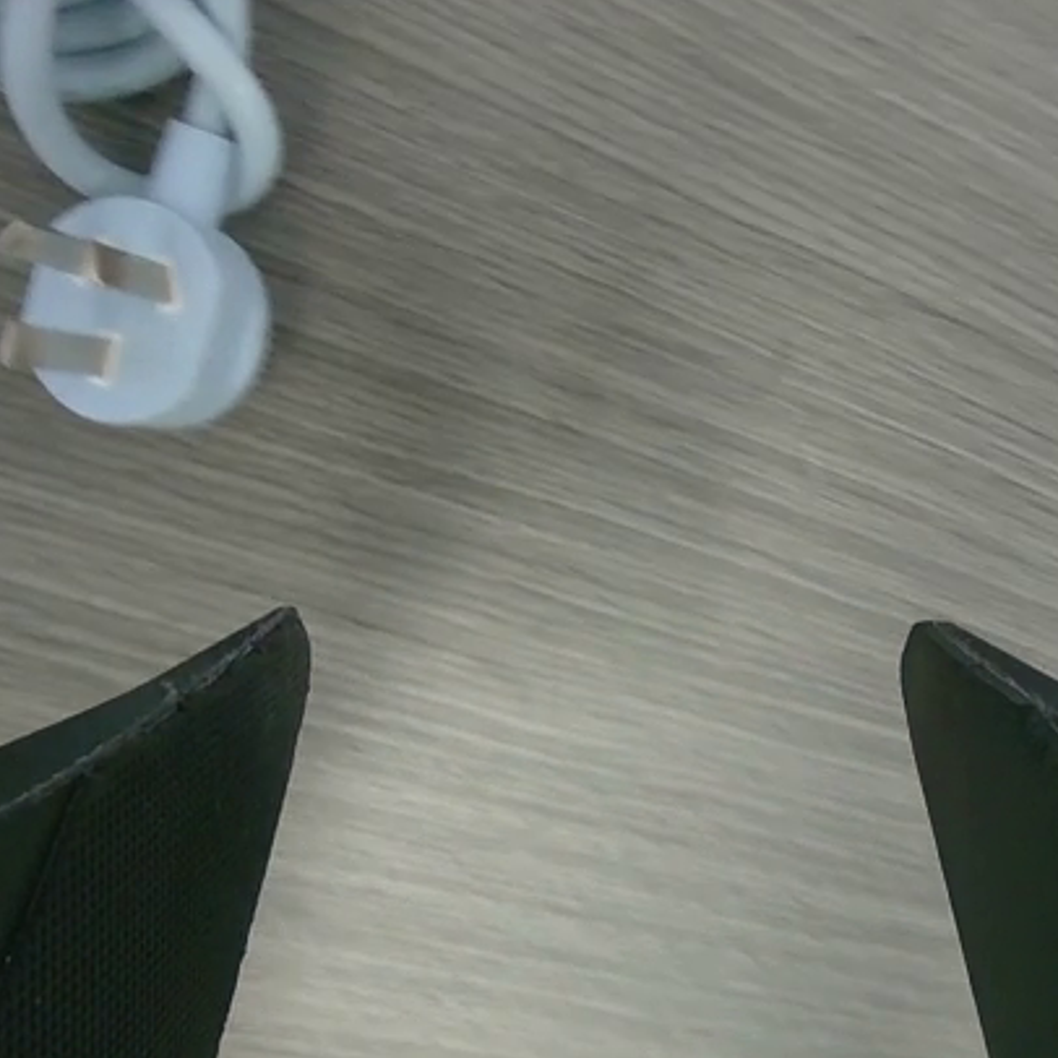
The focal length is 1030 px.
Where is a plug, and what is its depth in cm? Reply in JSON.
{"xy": [142, 329], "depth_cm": 15.9}
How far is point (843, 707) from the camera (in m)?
0.240
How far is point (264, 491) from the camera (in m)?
0.195
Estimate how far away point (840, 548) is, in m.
0.232
